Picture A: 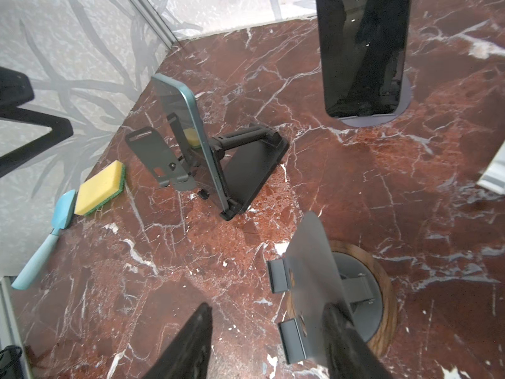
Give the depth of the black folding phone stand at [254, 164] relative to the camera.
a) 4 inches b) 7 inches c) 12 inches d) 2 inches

c) 12 inches

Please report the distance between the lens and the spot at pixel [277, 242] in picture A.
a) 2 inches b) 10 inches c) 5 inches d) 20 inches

b) 10 inches

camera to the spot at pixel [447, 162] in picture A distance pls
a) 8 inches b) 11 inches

a) 8 inches

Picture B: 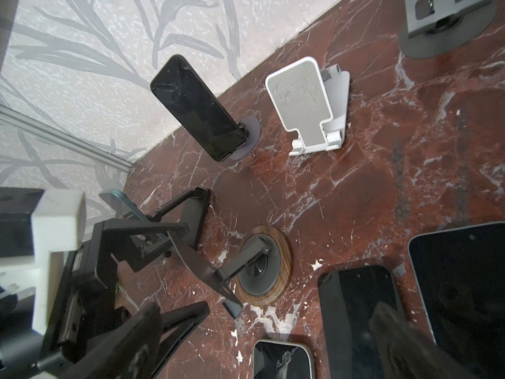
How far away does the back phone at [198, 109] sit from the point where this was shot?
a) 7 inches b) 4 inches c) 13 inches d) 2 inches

c) 13 inches

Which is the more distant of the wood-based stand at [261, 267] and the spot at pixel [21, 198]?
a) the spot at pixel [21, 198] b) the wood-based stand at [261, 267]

b) the wood-based stand at [261, 267]

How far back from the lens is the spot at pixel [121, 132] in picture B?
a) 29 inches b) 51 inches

a) 29 inches

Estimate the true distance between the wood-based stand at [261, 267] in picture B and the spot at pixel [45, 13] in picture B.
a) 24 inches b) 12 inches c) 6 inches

a) 24 inches

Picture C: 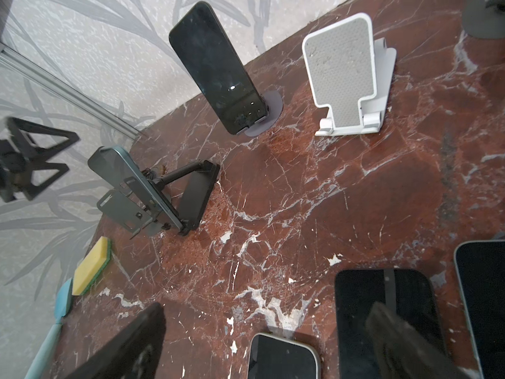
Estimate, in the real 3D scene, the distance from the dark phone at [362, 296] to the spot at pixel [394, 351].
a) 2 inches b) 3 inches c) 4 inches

c) 4 inches

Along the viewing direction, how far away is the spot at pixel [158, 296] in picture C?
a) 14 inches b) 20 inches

a) 14 inches

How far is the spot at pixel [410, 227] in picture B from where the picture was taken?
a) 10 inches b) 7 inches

b) 7 inches

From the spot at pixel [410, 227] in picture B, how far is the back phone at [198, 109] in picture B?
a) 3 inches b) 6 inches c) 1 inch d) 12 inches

d) 12 inches

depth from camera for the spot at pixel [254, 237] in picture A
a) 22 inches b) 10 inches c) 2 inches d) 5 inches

b) 10 inches

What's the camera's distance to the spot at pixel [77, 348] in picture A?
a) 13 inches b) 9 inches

a) 13 inches

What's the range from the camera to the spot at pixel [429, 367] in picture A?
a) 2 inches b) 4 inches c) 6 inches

c) 6 inches

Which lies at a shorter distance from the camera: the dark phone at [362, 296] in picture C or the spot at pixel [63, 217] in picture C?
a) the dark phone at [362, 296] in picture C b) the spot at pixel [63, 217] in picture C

a) the dark phone at [362, 296] in picture C

